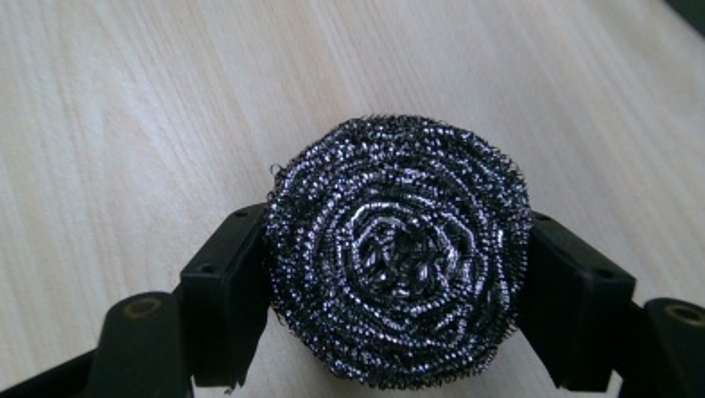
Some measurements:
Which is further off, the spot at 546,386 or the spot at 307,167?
Looks like the spot at 546,386.

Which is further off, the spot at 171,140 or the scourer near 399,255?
Looks like the spot at 171,140.

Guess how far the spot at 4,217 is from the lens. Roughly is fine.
Roughly 116 millimetres from the viewpoint.

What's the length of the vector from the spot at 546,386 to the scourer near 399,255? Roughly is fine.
They're about 83 millimetres apart.

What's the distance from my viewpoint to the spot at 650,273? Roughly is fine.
Around 117 millimetres.

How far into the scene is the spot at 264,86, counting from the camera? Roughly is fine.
Maybe 121 millimetres.

